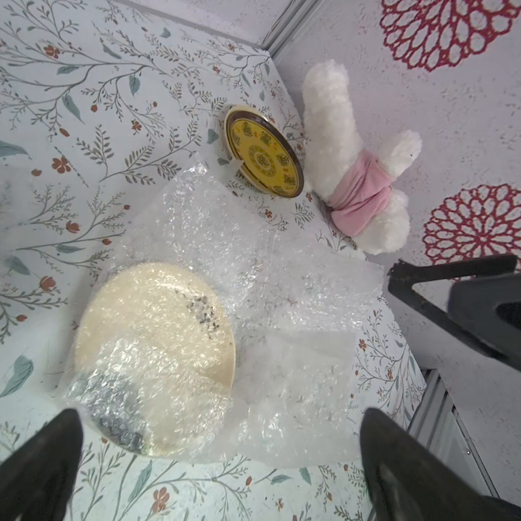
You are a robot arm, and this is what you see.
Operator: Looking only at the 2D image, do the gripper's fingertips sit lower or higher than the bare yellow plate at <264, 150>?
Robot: Lower
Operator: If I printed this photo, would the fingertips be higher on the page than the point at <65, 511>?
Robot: Yes
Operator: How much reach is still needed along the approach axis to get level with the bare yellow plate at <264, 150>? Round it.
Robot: Approx. 43 centimeters
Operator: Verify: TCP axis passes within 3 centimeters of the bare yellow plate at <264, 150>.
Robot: No
